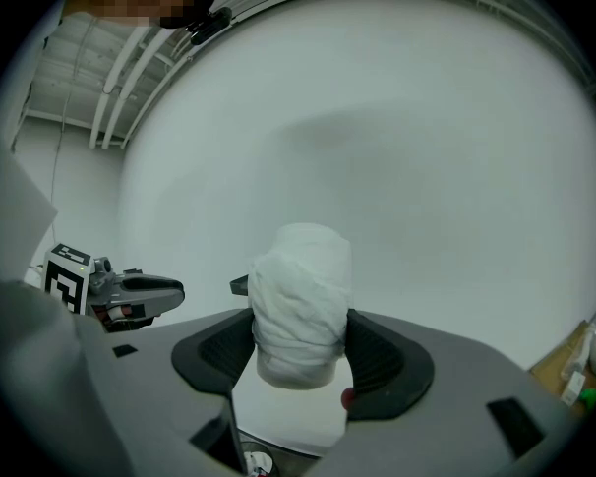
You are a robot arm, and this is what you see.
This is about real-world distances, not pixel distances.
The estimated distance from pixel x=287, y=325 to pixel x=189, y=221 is 51.3 centimetres.
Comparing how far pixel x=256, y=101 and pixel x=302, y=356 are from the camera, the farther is pixel x=256, y=101.
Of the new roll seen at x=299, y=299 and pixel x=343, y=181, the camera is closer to the new roll seen at x=299, y=299.
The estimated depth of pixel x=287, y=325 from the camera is 8.7 centimetres.
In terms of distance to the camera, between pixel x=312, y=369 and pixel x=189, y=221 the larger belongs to pixel x=189, y=221.
